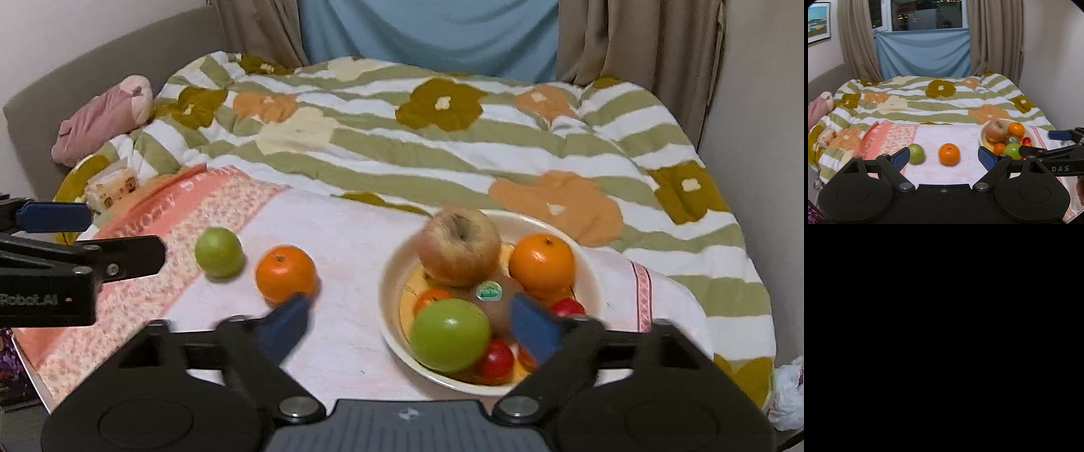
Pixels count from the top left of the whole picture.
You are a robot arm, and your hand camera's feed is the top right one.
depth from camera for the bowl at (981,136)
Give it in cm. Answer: 37.9
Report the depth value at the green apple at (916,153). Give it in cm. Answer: 32.1
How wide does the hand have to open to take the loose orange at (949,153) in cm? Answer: 5.8
